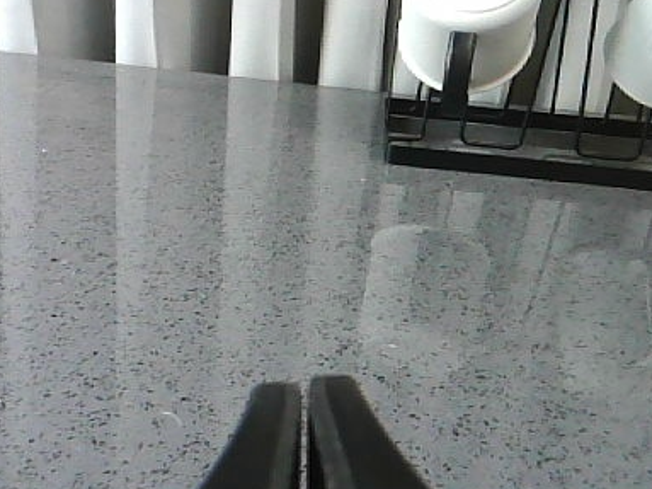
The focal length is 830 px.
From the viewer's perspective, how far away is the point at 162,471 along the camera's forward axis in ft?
0.897

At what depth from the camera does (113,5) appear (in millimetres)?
790

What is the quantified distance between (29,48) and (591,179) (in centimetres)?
50.8

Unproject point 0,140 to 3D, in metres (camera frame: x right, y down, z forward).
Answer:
(-0.215, -0.069, 0.551)

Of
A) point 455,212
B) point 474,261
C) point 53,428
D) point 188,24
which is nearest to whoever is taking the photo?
point 53,428

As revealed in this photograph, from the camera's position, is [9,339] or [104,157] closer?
[9,339]

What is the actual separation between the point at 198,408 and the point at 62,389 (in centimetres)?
5.1

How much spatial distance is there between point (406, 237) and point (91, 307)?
18.0cm

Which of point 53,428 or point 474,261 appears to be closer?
point 53,428

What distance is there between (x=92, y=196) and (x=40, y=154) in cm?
8.1

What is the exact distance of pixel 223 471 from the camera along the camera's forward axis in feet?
0.292

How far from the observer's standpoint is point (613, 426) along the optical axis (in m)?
0.318

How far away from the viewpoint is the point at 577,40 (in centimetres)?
66.2

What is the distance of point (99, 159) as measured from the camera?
1.749 feet

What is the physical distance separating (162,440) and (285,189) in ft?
0.821

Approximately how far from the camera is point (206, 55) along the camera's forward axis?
0.786 metres

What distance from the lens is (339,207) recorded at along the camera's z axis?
49.6cm

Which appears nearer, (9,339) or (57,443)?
(57,443)

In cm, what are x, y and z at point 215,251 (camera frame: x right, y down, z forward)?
(-5.7, 0.3, 42.6)

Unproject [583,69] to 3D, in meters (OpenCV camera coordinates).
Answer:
(0.207, -0.141, 0.673)

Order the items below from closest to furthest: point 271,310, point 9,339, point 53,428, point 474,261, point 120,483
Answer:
1. point 120,483
2. point 53,428
3. point 9,339
4. point 271,310
5. point 474,261

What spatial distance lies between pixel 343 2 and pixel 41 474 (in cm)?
56.4

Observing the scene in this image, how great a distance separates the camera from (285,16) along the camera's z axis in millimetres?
747
